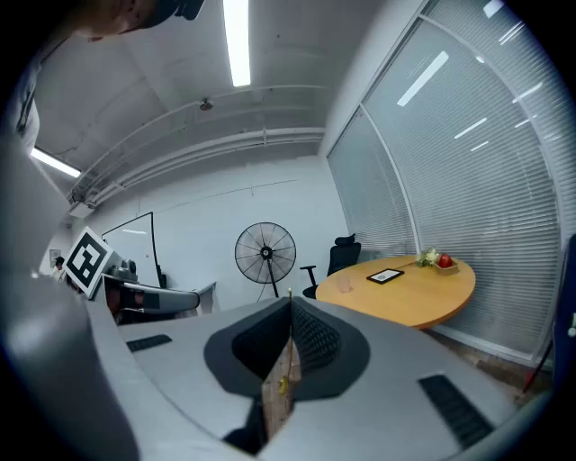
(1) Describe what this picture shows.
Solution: A wide-angle view from a gripper shows a white-walled room with a wooden table, a black office chair, a standing fan and large windows with blinds on the right.
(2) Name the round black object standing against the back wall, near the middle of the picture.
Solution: A fan
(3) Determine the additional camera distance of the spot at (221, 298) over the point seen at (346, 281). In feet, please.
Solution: 3.7 feet
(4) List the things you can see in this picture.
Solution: A gripper, a fan, a black office chair, a wooden table with a dark-framed flat item and a small container holding something red, a whiteboard, a black-and-white marker, ceiling lights and windows with blinds.
